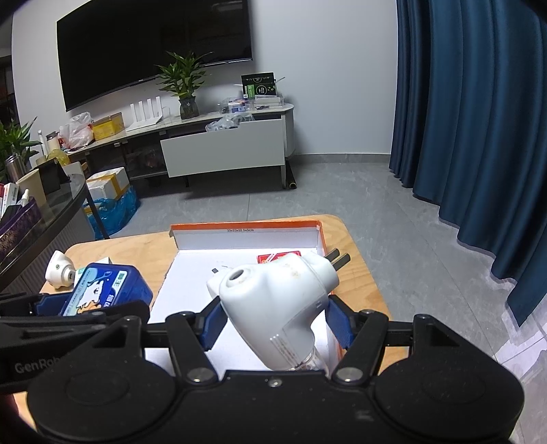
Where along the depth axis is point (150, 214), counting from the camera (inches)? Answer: 50.7 in
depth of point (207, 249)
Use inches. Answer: 15.4 in
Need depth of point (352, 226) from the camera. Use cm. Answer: 109.4 cm
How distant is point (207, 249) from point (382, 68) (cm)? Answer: 159.1 cm
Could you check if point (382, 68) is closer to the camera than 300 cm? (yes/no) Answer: yes
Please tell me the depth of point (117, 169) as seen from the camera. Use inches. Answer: 47.4 in
